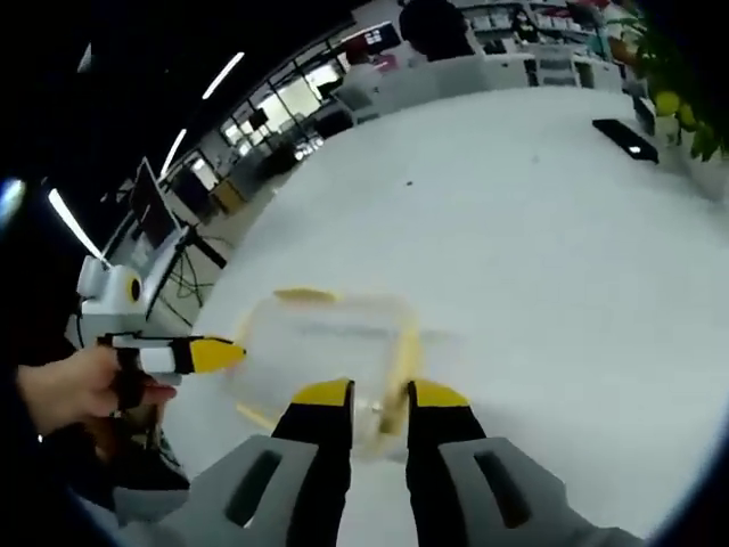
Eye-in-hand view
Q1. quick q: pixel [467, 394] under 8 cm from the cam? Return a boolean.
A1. false

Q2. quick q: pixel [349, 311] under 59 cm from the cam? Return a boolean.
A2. true

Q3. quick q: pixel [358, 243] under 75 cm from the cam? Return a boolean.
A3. true

